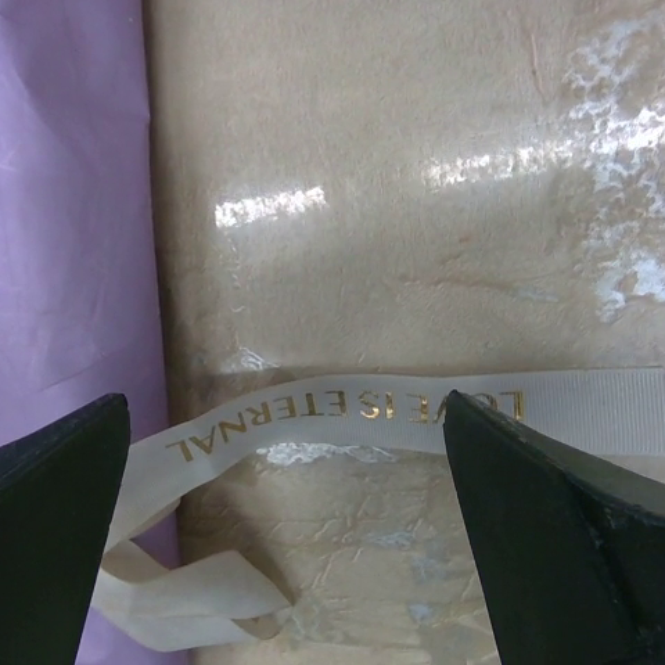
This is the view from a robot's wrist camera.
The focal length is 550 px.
Question: Is the fingertip distance to the ribbon shorter than 6 inches?
Answer: Yes

